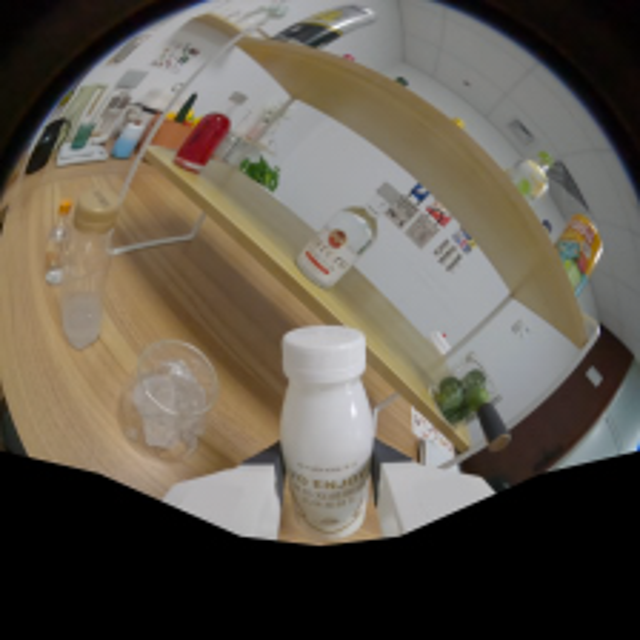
Query: Tell me how far into the scene the worktop at (x=235, y=307) sits, measured from the camera. [inches]
Result: 15 inches
Query: how far is it the worktop at (x=235, y=307) to the ice-filled plastic cup at (x=167, y=395)
[inches]
Result: 9 inches
Query: Estimate how far from the lens pixel (x=327, y=372) is. [inches]
Result: 3 inches
Query: the camera and the ice-filled plastic cup at (x=167, y=395) less than 10 inches apart? Write 1 for yes and 0 for no.
Result: 1
Query: From the camera's point of view, is pixel (x=387, y=287) more than 39 inches away? Write 1 for yes and 0 for no.
Result: 1
Query: Compared with pixel (x=452, y=172), is pixel (x=127, y=230) farther from the camera? Write 1 for yes and 0 for no.
Result: 1
Query: Is pixel (x=292, y=218) nearer than 7 inches to the camera or not? Write 1 for yes and 0 for no.
Result: 0
